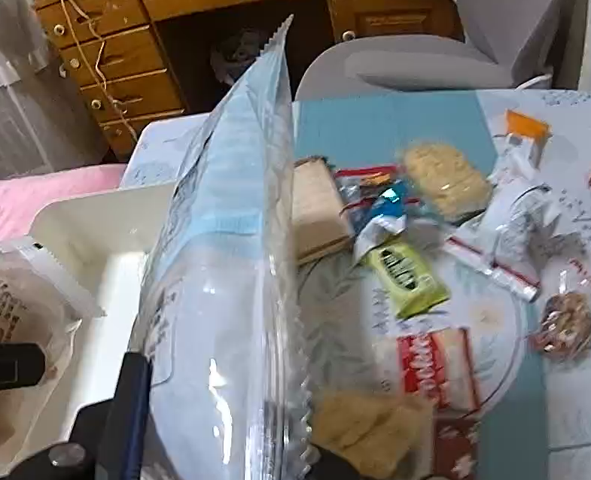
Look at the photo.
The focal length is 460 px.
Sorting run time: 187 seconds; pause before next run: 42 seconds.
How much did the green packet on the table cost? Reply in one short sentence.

I can't tell its price from the photo.

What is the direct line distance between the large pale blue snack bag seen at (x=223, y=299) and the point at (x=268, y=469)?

Best guess: 1.4 in.

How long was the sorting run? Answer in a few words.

187 seconds

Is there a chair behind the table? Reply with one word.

Yes

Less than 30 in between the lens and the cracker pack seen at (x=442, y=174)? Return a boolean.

true

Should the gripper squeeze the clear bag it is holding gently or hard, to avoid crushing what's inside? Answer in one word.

Gently

